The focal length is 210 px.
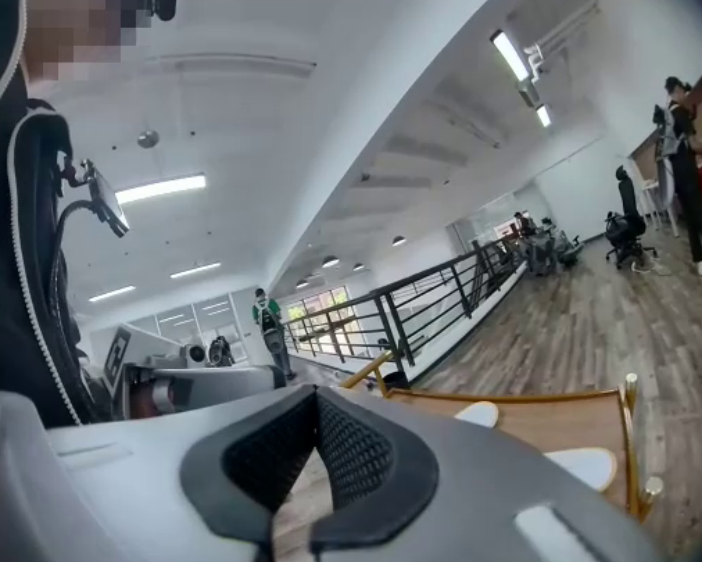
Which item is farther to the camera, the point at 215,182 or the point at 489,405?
the point at 215,182

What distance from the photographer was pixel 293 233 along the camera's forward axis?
130.58 inches

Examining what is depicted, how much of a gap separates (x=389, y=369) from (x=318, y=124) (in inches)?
114.25

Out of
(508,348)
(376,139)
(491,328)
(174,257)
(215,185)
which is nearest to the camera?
(376,139)

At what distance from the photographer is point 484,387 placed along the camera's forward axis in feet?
4.717

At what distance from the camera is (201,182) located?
6.101 feet

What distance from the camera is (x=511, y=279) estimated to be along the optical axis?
4.155 meters

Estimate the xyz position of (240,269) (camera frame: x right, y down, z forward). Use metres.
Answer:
(-3.146, -0.328, 5.460)

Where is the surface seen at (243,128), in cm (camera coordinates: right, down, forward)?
(-137.7, -208.8, 221.4)

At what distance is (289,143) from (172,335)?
5473mm

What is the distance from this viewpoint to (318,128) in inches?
81.75

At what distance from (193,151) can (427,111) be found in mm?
3901

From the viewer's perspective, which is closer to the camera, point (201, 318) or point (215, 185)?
point (215, 185)

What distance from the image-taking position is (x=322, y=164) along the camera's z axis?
2.202 meters

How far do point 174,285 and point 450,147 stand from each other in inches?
316.30

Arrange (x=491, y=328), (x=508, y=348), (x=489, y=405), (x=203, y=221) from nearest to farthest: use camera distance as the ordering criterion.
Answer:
1. (x=489, y=405)
2. (x=508, y=348)
3. (x=491, y=328)
4. (x=203, y=221)

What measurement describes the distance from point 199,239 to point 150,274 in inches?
74.72

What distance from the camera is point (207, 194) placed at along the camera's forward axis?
307.3 centimetres

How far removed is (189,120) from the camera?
5.525ft

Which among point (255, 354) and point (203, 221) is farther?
point (255, 354)

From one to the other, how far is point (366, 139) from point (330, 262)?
4529 millimetres

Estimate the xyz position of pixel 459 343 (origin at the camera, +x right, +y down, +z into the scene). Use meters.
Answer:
(1.367, 0.763, 2.465)

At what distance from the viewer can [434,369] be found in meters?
2.109
